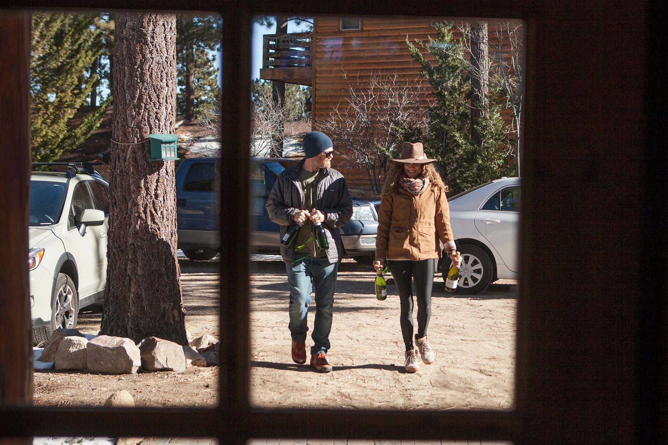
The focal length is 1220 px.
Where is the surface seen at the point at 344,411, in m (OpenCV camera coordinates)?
(0.02, 0.35, 2.24)

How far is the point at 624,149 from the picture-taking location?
225 centimetres

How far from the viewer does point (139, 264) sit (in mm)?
9445

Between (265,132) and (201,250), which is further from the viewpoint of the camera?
(265,132)

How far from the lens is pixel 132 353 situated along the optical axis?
8633 mm

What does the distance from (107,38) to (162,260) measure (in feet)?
111

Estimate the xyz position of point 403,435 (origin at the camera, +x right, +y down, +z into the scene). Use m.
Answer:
(0.13, 0.39, 2.22)

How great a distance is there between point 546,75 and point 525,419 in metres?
0.65

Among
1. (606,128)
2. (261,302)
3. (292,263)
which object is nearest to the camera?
(606,128)

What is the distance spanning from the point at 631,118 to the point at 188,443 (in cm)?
464

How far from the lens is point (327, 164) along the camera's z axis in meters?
8.30

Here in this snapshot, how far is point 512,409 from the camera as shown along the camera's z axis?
2.30 m

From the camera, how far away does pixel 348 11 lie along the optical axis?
2.17 m

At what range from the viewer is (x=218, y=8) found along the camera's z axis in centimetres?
221

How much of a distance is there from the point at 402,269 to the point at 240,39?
5964 mm

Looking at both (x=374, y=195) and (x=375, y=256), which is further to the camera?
(x=374, y=195)

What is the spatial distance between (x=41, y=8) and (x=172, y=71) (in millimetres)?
7557

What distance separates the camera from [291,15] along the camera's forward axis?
2.37 m

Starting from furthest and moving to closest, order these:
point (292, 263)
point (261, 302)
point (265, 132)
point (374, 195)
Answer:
point (265, 132) → point (374, 195) → point (261, 302) → point (292, 263)

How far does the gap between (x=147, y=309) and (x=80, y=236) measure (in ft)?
4.94

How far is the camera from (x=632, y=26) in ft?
7.39

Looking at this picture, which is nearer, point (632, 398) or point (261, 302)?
point (632, 398)

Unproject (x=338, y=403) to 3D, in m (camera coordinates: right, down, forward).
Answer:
(0.03, 1.11, 7.47)
